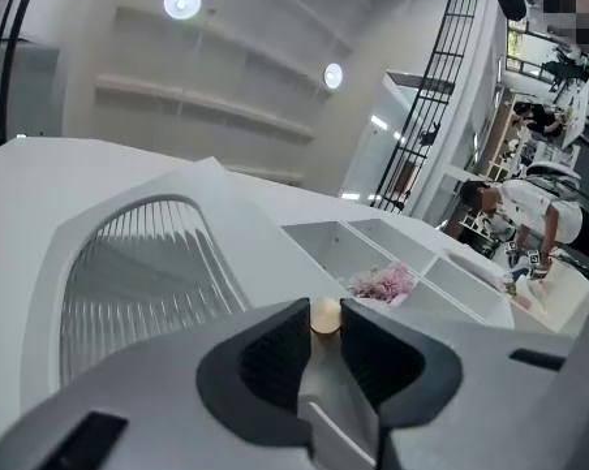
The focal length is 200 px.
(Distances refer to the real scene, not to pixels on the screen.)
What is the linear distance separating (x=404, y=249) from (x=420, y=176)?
11.747 feet

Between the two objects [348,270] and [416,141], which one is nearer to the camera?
[348,270]

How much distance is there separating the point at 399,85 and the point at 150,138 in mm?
6147

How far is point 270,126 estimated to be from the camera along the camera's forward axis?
4.308m

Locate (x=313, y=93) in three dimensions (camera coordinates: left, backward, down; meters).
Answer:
(-0.396, -4.159, -3.574)

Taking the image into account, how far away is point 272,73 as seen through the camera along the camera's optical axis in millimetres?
3422

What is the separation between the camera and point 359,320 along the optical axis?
91 mm

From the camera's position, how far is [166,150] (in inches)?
134.97

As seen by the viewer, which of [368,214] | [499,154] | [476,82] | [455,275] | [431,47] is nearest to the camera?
[455,275]

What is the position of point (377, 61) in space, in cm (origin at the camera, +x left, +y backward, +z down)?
(-203.2, -357.6, -443.7)

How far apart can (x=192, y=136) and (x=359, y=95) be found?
4.198 m

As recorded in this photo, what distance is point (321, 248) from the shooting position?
26.53 inches

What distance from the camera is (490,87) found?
247.1 cm

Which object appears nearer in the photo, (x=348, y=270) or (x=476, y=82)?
(x=348, y=270)

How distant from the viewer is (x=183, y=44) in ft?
7.564

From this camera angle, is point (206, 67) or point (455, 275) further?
point (206, 67)

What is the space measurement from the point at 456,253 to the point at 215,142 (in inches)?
179.94

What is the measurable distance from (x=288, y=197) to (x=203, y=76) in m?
3.483

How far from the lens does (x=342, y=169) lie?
5224 millimetres

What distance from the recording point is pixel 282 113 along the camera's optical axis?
4.209 m

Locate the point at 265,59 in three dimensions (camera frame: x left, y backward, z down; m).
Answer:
(0.735, -3.135, -3.604)

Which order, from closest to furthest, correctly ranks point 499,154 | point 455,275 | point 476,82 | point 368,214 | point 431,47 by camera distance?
point 455,275
point 368,214
point 476,82
point 431,47
point 499,154

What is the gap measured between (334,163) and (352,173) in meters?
0.624
